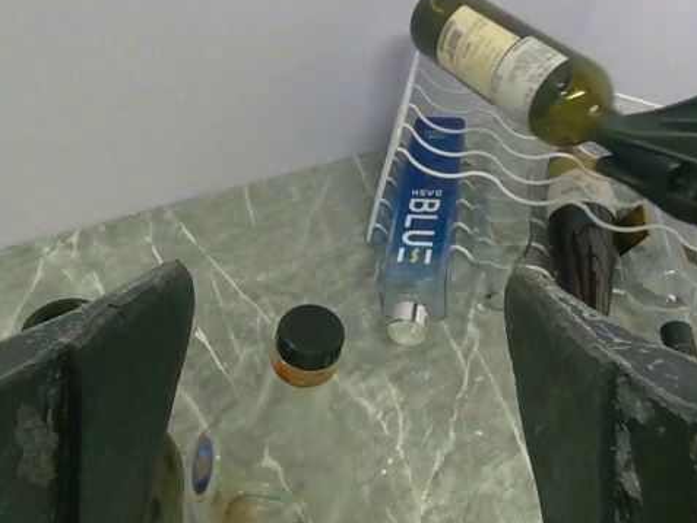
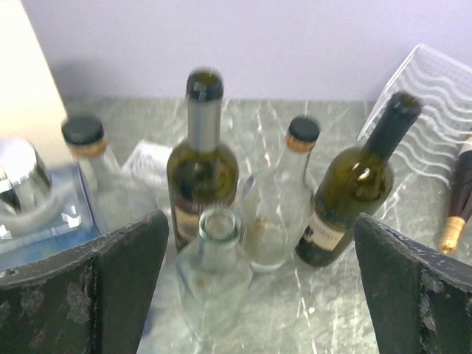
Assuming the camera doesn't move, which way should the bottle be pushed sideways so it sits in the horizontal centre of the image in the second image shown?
left

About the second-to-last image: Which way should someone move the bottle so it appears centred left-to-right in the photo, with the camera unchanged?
left

